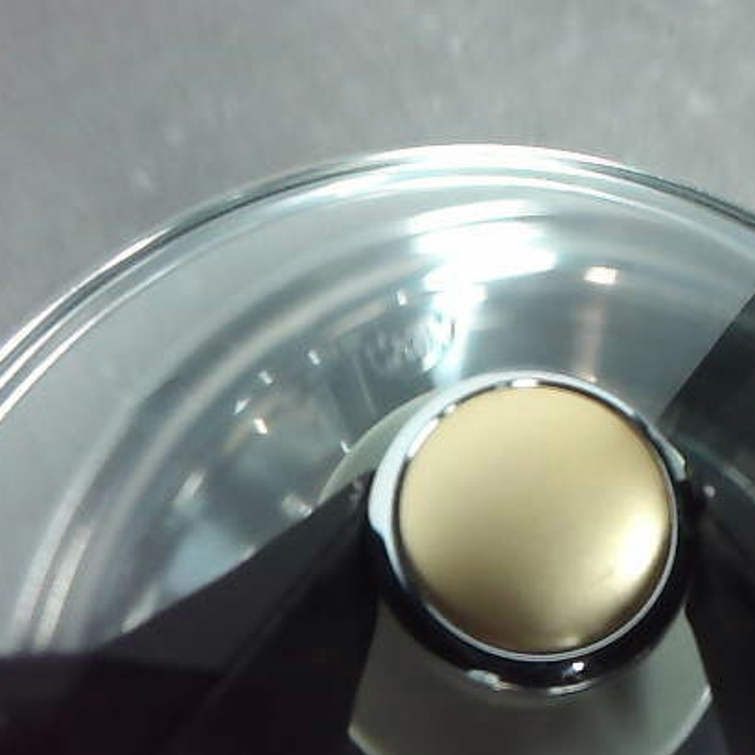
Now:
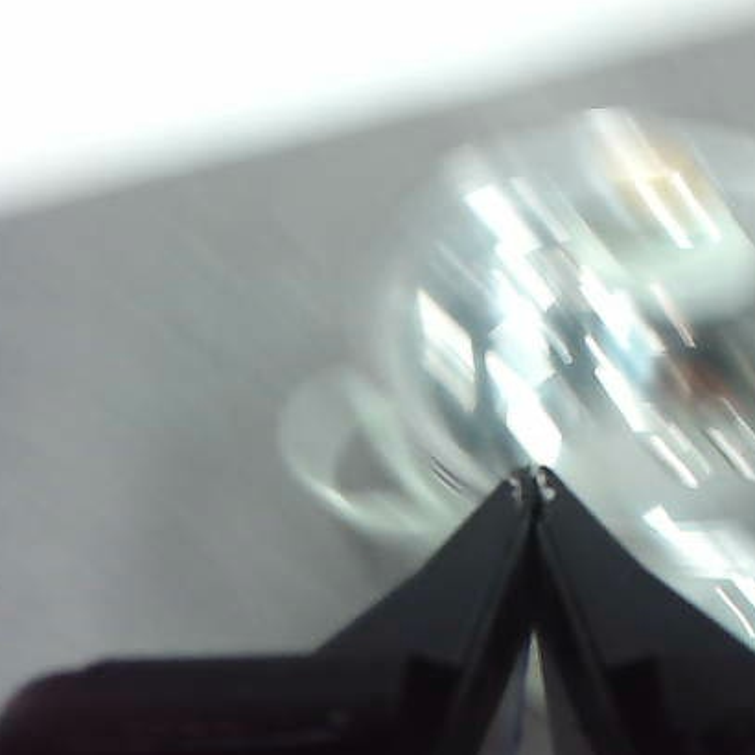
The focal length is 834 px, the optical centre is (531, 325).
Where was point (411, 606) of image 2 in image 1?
on the gripper
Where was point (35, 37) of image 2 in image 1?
out of view
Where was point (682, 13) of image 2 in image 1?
out of view
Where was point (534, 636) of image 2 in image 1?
on the gripper
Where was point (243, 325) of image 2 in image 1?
out of view
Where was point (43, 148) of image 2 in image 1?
out of view
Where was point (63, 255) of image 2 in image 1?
out of view
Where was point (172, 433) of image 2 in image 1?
out of view
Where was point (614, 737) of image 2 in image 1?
on the gripper
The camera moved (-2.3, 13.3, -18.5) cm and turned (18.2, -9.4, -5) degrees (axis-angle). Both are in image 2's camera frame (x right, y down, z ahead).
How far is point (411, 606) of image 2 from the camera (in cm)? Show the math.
In image 1: it moves with the camera, so can't triangulate
Depth by eye ≈ 8.7 cm
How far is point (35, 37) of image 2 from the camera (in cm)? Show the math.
In image 1: out of view, so can't triangulate
Depth by eye ≈ 67.6 cm
